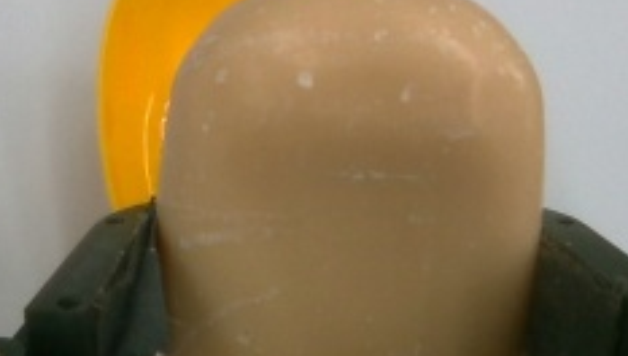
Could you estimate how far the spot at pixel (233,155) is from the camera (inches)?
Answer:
3.0 in
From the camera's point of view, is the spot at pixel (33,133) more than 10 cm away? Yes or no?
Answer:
Yes
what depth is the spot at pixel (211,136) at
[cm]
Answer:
7.7 cm
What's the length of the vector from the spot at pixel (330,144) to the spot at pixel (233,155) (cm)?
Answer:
1.3 cm
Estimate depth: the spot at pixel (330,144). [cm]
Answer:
7.4 cm
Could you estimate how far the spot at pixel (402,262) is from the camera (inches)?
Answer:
3.1 in
